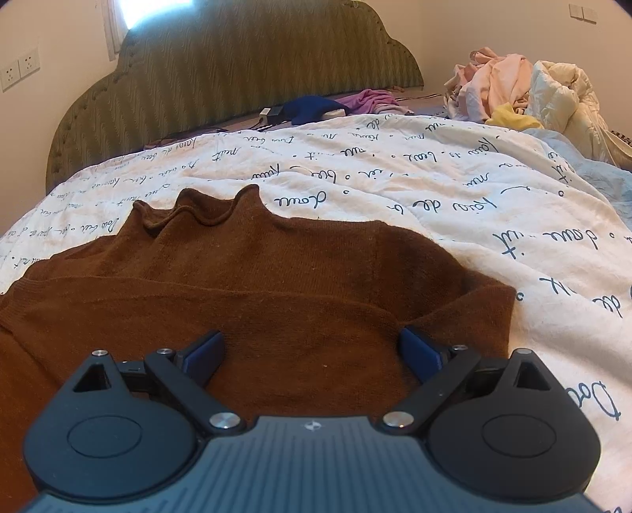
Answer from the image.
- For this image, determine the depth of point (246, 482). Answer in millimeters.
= 39
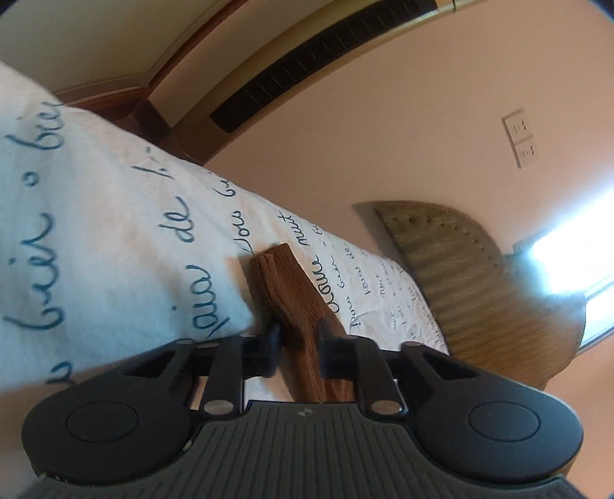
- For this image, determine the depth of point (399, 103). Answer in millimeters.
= 628
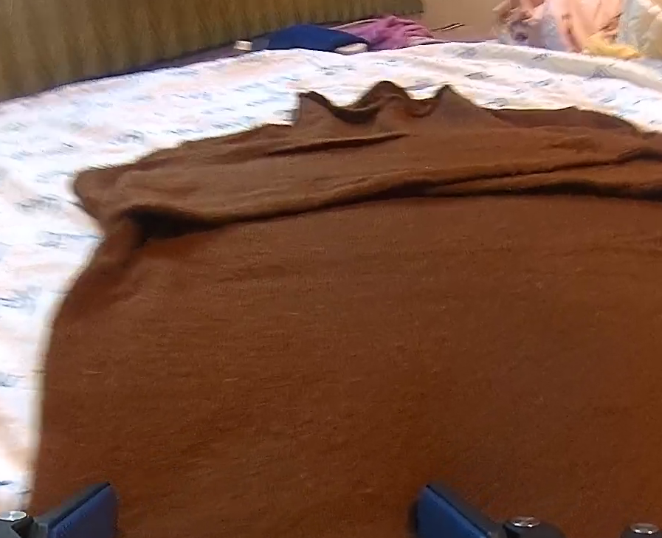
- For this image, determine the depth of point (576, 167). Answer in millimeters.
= 353
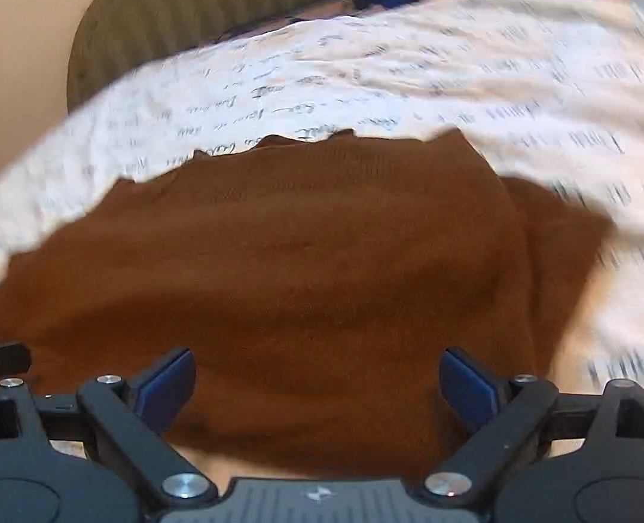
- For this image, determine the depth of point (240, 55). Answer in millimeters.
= 663
